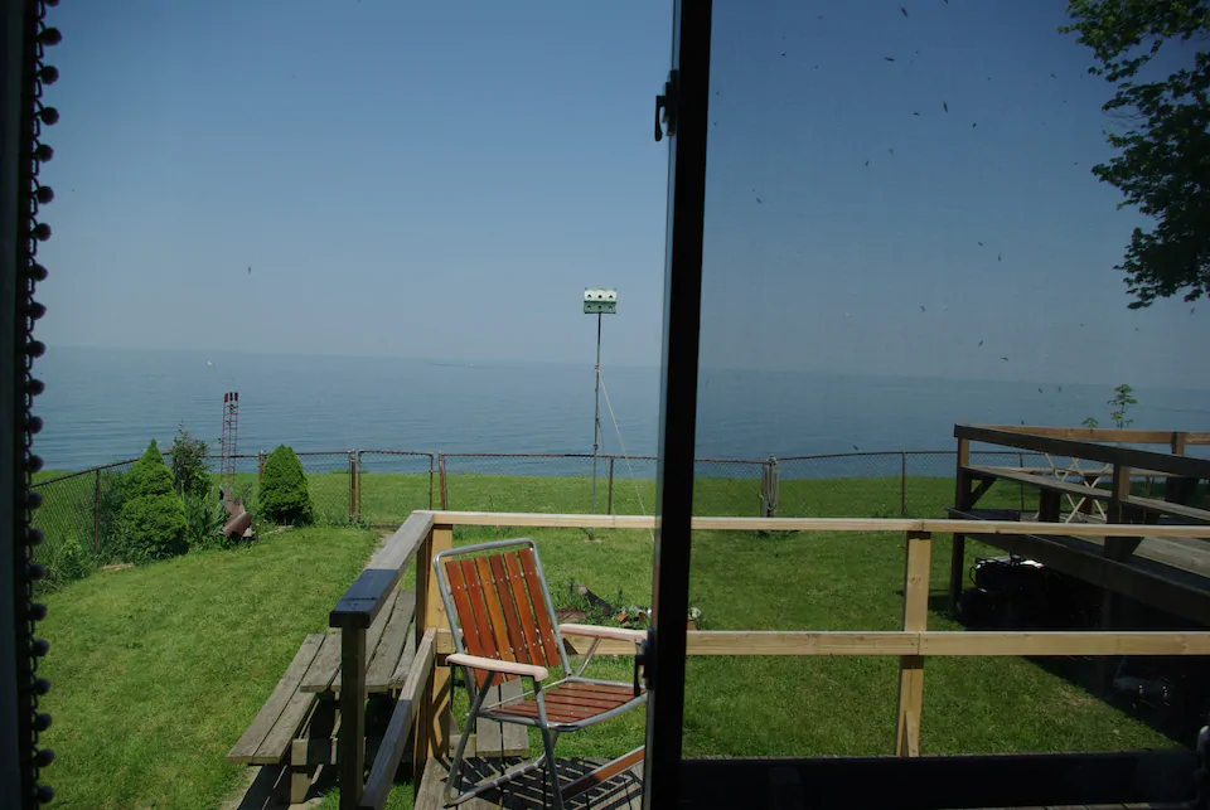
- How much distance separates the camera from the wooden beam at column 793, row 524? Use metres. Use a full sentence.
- The camera depth at the wooden beam at column 793, row 524 is 3.3 m.
